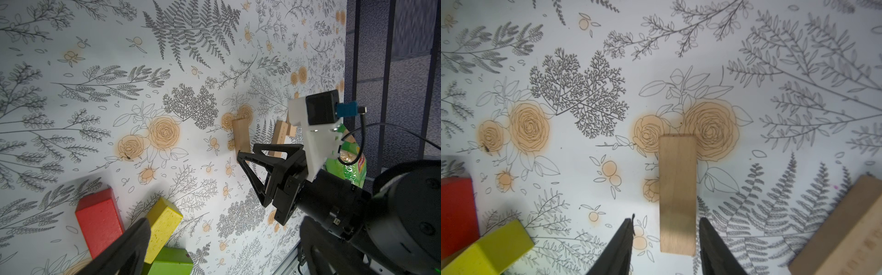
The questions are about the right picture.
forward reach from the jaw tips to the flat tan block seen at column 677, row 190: 0.6 in
